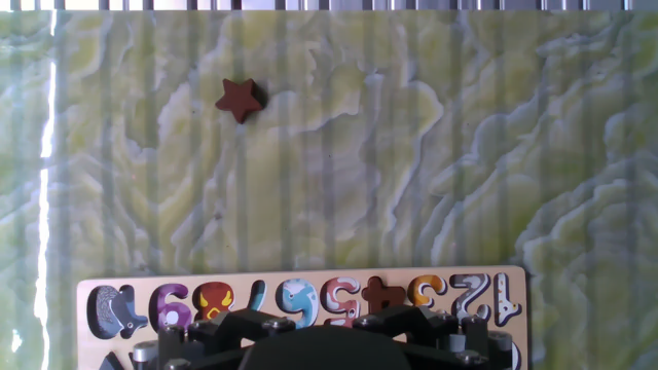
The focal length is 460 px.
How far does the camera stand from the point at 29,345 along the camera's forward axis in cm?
41.7

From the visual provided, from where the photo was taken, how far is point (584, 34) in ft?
1.40

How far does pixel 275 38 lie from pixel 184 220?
0.18 meters

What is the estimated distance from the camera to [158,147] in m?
0.42

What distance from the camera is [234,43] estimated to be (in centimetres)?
42.2

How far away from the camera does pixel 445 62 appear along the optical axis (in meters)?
0.42

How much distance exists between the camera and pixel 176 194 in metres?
0.42

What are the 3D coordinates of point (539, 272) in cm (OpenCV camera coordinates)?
(19.0, 8.4, 42.7)

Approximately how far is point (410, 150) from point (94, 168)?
0.29 meters

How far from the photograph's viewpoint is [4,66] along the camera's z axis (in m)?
0.42

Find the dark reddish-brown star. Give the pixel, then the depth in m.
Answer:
(239, 100), 0.408 m

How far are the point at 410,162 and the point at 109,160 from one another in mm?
272

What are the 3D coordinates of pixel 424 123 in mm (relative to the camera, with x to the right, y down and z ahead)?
(84, -52, 425)

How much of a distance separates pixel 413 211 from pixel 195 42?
0.25 meters

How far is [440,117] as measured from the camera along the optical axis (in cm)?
42.5
